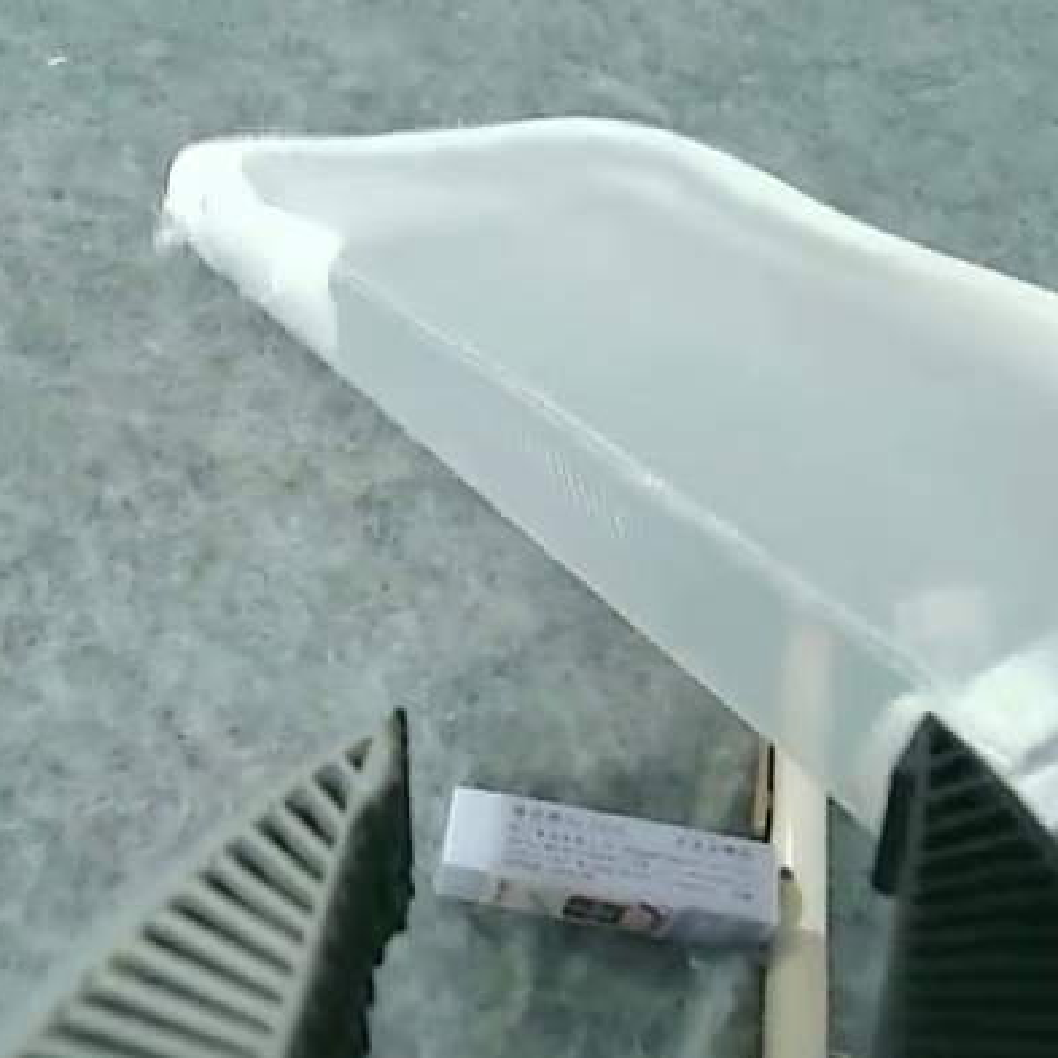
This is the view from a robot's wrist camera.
Input: What's the actual width across the white eraser, in centimeters?
Output: 1.9 cm.
Input: how long is the thing, the white eraser
I need it in centimeters.
Output: 5.8 cm.
Input: How far does the camera sit from the white eraser, in centimeters?
Output: 20.4 cm.
